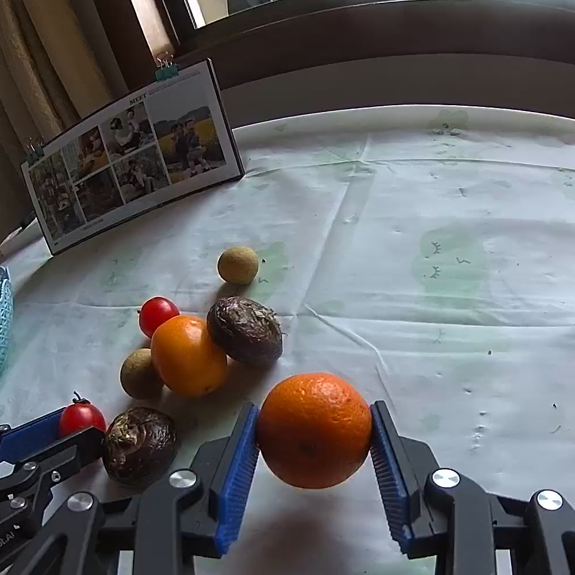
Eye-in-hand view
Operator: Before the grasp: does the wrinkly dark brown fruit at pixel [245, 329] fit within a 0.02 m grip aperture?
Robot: No.
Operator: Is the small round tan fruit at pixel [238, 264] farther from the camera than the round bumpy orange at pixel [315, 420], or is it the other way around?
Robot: The small round tan fruit.
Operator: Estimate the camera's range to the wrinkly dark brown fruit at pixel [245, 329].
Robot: Around 0.155 m.
